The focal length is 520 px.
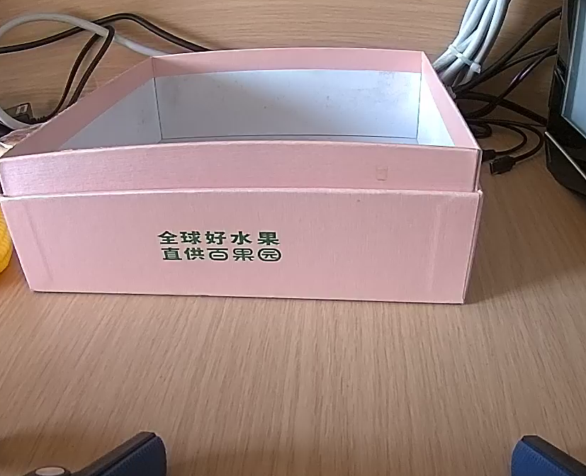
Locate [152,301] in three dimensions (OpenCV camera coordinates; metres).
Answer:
(-0.059, 0.025, 0.214)

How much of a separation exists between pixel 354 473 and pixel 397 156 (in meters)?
0.10

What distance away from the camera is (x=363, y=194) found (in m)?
0.18

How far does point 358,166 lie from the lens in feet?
0.58

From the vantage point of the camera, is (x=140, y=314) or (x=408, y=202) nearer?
(x=408, y=202)

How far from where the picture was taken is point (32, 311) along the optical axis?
0.699 feet

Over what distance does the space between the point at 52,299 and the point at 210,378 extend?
94 mm

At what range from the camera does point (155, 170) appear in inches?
7.36

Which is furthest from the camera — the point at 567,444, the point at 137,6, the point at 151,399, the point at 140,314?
the point at 137,6

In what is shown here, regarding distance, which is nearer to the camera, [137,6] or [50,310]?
[50,310]

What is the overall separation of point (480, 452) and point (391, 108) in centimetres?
25.8

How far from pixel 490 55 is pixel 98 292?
30.8cm

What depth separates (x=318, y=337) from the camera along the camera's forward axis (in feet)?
0.62

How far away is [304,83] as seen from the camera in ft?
1.14

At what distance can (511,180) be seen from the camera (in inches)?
12.02

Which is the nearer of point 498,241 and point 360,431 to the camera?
point 360,431

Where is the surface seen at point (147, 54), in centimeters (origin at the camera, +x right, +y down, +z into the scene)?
(-11.6, -14.8, 39.1)

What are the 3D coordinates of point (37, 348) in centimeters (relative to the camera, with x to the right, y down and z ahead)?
(-10.4, 4.1, 19.2)

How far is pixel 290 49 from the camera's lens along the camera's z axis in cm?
33.8

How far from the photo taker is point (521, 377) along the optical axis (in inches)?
6.55

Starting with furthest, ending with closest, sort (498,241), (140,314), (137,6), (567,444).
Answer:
(137,6) → (498,241) → (140,314) → (567,444)

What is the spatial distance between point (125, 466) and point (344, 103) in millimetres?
294

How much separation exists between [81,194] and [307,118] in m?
0.20
